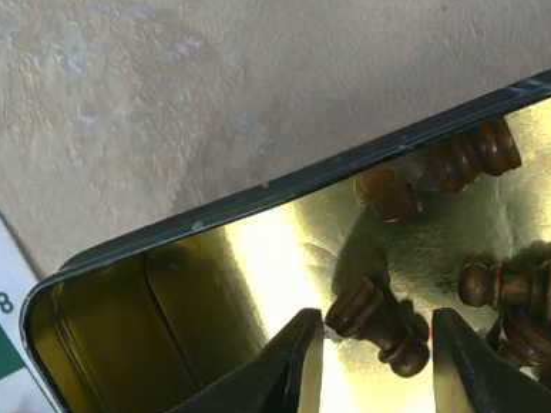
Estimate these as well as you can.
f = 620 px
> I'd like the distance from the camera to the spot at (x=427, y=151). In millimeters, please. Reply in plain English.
The spot at (x=427, y=151) is at a depth of 136 mm.
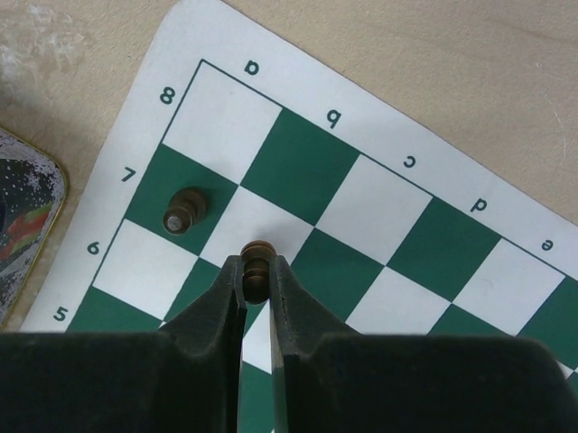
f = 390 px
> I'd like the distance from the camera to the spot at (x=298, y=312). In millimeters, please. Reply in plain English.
The spot at (x=298, y=312) is at a depth of 90 mm.
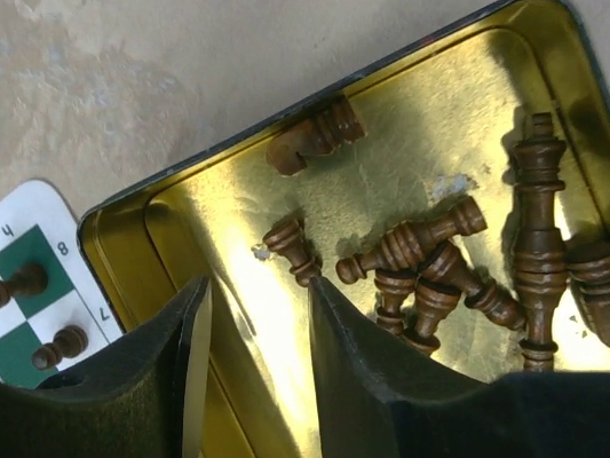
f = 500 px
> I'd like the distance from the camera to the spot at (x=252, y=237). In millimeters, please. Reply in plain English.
The spot at (x=252, y=237) is at a depth of 214 mm.
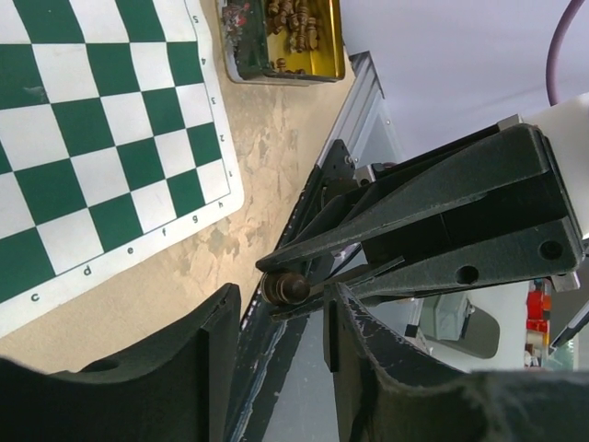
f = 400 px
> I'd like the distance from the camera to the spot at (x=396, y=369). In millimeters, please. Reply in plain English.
The spot at (x=396, y=369) is at a depth of 71 mm.
